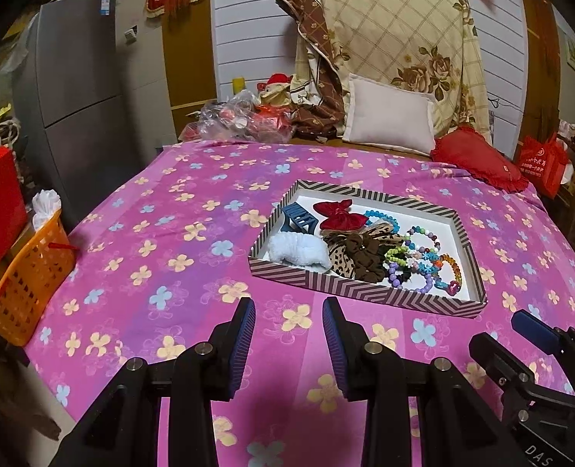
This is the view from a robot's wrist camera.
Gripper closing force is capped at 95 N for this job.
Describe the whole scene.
A shallow open box holding hair accessories and beaded bracelets sits on a bed with a pink-purple flowered cover. Pillows and plastic bags lie toward the far side of the bed, and an orange basket is at the left. Black gripper fingers reach in from the bottom of the view.
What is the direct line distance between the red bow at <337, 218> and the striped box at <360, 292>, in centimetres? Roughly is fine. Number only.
15
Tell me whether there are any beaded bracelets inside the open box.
Yes, there are beaded bracelets in the box.
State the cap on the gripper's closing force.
95 N
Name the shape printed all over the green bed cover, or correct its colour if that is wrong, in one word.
Pink
